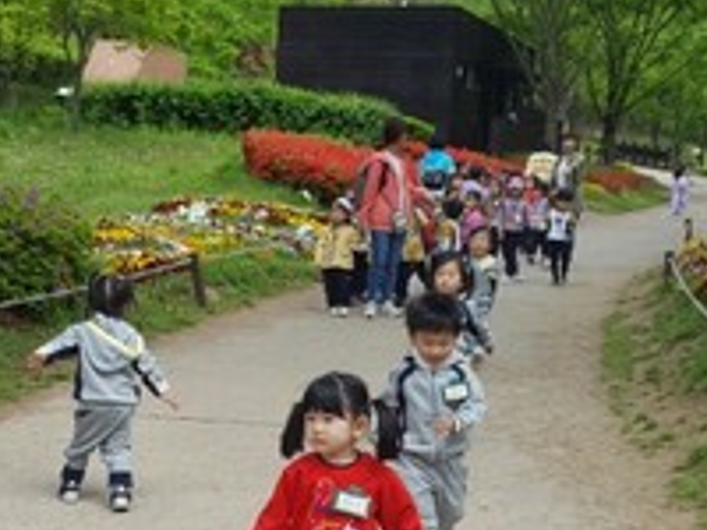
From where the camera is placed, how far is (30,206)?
44.5 ft

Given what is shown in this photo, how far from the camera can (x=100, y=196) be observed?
2326 cm

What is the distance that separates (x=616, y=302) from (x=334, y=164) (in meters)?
8.51

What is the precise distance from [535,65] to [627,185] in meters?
4.76

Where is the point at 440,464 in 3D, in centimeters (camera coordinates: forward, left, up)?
(705, -43, -99)

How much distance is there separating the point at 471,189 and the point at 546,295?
188 cm

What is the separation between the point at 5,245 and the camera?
1266cm

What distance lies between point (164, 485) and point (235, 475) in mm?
538

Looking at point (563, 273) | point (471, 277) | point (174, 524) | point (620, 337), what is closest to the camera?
point (174, 524)

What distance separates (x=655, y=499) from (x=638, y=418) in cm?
217

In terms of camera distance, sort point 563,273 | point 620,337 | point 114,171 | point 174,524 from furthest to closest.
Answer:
point 114,171
point 563,273
point 620,337
point 174,524

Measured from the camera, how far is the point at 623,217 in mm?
36739

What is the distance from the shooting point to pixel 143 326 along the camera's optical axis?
14081 millimetres

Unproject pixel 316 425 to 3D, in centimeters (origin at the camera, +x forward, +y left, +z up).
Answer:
(495, 13, -56)

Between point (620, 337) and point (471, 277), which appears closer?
point (471, 277)

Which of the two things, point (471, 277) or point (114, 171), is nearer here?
point (471, 277)

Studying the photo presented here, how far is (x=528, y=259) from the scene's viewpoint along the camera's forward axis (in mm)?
22295

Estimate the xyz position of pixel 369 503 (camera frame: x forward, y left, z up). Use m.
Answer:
(4.96, -0.06, -0.84)

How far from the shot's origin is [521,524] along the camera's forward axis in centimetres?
841

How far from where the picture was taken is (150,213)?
20.8m

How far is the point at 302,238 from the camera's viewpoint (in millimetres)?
20128

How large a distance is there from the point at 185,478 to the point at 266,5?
1922 inches

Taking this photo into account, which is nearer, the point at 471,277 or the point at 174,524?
the point at 174,524
